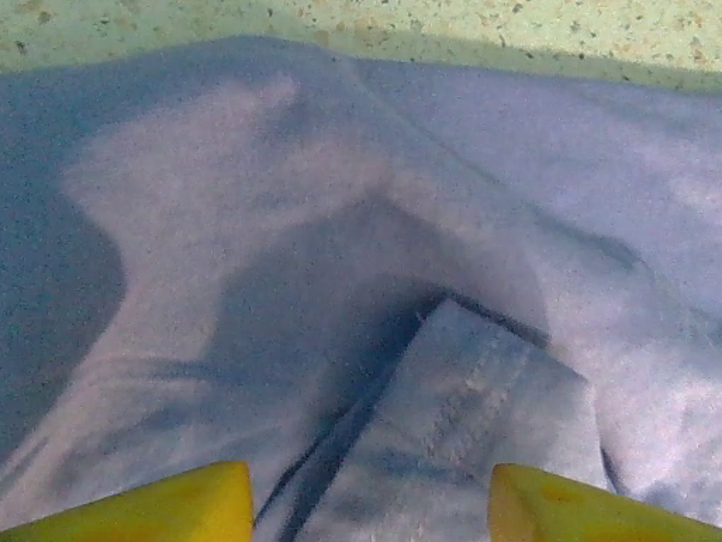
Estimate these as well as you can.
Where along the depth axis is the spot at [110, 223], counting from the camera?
9.5 cm
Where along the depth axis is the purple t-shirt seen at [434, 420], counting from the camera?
10.9 cm
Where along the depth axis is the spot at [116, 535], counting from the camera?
7.0 cm
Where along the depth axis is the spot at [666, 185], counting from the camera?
14.5 cm
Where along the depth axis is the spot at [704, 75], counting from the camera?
15.6 cm
